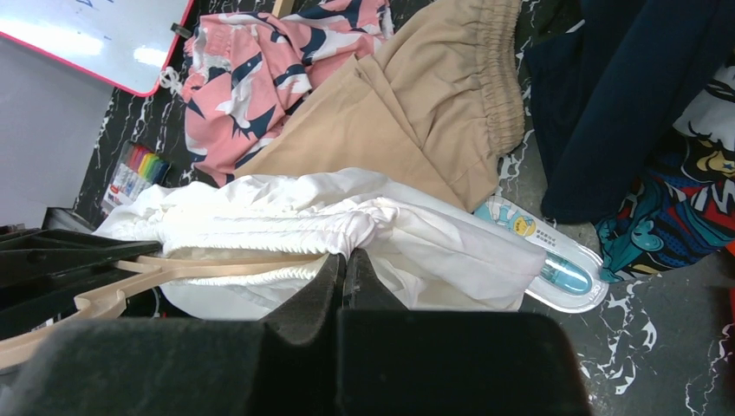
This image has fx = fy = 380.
Question: Next, the distance between pixel (597,289) and pixel (240,139). Report lengths in cm.
Answer: 46.5 centimetres.

Question: Is pixel (597,289) more in the foreground than pixel (118,162)? (yes/no)
Answer: Yes.

Question: please estimate depth for pixel (200,106)
Report lengths in cm.
Answer: 51.0 centimetres.

Question: Next: pixel (543,145) or pixel (61,32), which is closer to the camera?
Answer: Pixel (543,145).

Question: How far does the camera sit from pixel (525,193)? Report lengths in cm.
Answer: 41.4 centimetres.

Question: Guess how far pixel (240,139) is from the lens. Report lengths in cm.
Answer: 51.3 centimetres.

Question: For the log: distance between pixel (525,193) and pixel (118,162)? Report lengths in cm.
Answer: 66.0 centimetres.

